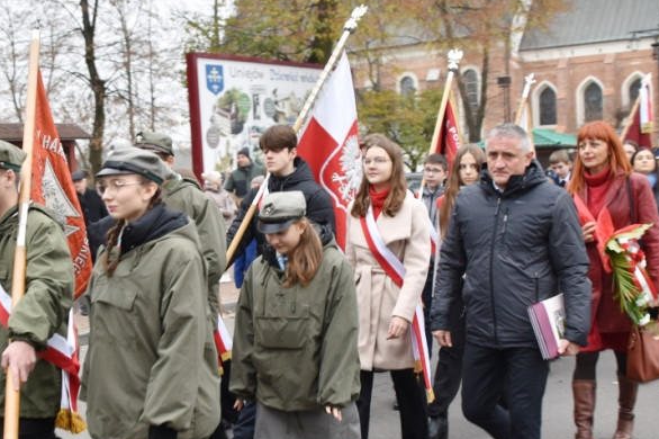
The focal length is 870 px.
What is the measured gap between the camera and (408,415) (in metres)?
5.14

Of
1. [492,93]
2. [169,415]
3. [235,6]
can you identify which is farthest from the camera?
[492,93]

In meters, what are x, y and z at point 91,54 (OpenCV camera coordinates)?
(-5.71, -3.96, 20.52)

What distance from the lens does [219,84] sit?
11392 mm

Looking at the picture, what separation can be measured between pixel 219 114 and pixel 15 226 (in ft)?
26.6

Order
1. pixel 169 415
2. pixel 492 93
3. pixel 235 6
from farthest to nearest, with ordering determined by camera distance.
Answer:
pixel 492 93 → pixel 235 6 → pixel 169 415

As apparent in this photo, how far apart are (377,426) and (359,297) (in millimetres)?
1686

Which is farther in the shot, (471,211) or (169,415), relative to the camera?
(471,211)

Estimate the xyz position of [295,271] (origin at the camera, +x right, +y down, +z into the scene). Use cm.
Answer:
(-15, 23, 380)

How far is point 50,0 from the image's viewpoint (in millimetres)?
20589

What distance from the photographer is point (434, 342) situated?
8.75 m

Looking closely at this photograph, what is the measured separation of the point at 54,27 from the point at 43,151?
59.9 ft

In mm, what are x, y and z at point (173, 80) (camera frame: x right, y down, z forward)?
(-3652, -3254, 20181)

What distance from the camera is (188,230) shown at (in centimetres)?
336

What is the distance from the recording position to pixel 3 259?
3471mm

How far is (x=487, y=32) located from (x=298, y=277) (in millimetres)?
15305

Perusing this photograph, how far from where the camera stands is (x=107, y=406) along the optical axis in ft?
10.2

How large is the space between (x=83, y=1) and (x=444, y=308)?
18.3m

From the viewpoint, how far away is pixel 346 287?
384 centimetres

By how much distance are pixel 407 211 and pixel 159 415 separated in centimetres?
230

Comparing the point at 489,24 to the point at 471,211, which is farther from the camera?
the point at 489,24

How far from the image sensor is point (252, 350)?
393 centimetres

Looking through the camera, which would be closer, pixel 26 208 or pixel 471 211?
pixel 26 208
